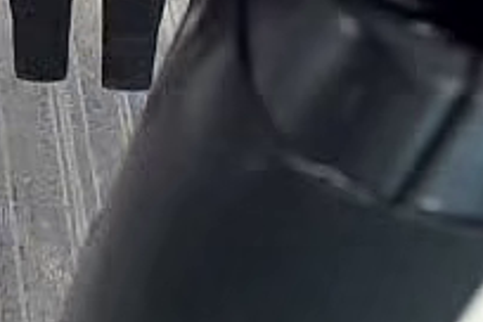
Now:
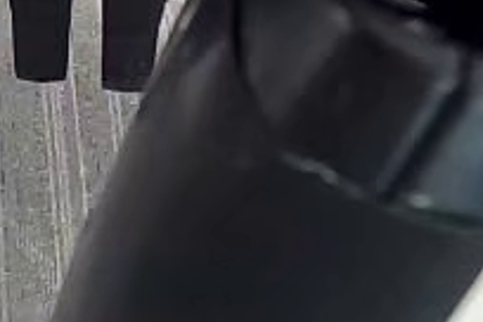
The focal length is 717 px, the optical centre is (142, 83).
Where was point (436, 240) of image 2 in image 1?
on the gripper
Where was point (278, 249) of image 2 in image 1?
on the gripper
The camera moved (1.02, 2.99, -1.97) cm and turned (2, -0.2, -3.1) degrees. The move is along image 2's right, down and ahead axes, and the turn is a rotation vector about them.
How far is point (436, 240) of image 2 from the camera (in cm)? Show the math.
Match in image 1: it moves with the camera, so can't triangulate
Estimated depth ≈ 6.0 cm
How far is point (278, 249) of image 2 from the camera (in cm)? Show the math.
Match in image 1: it moves with the camera, so can't triangulate
Estimated depth ≈ 6.3 cm
